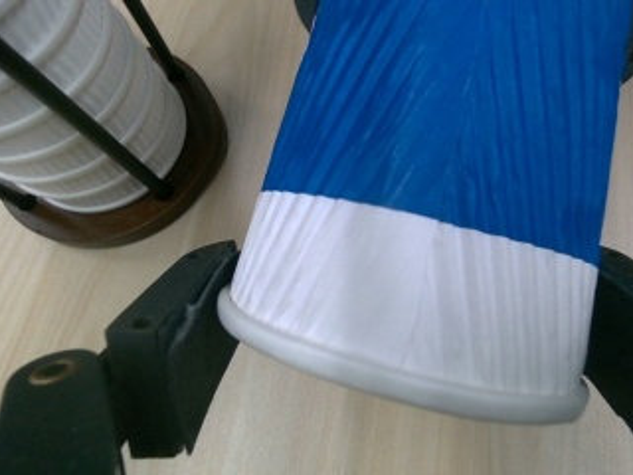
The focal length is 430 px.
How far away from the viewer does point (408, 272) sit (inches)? approximately 2.6 in
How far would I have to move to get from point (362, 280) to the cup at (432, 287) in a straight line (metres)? approximately 0.011 m
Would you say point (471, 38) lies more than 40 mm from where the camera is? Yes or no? yes
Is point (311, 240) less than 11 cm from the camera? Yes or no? yes
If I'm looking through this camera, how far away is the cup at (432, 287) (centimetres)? approximately 6.6 cm
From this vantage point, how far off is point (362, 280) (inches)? approximately 2.7 in
